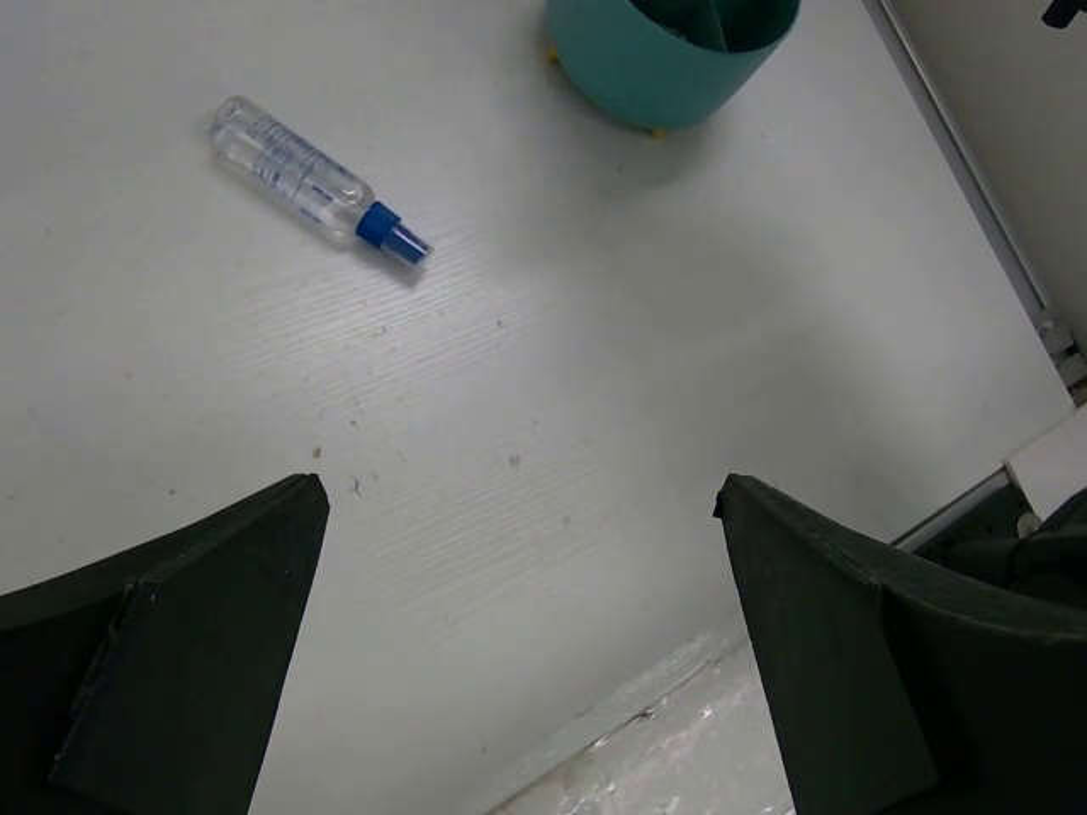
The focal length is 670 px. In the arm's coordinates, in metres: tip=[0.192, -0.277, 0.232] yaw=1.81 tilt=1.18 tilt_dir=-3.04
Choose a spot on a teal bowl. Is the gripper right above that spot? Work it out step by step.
Teal bowl: pixel (658, 63)
Going straight down, the gripper lands at: (405, 555)
Gap right in the picture ≈ 0.123 m
Gap up in the picture ≈ 0.283 m
Picture right, in the arm's axes = (cos(yaw), sin(yaw)) = (cos(1.81), sin(1.81)) = (-0.237, 0.972)
Picture up, in the arm's axes = (-sin(yaw), cos(yaw)) = (-0.972, -0.237)
Move = gap right × picture right + gap up × picture up = 0.123 × (-0.237, 0.972) + 0.283 × (-0.972, -0.237) = (-0.304, 0.052) m
Goal = tip + move = (0.192, -0.277) + (-0.304, 0.052) = (-0.112, -0.225) m
Length of the move = √((-0.304)² + 0.052²) = 0.308 m
Lined up (within 0.02 m)? 0.308 ≥ 0.02, so no
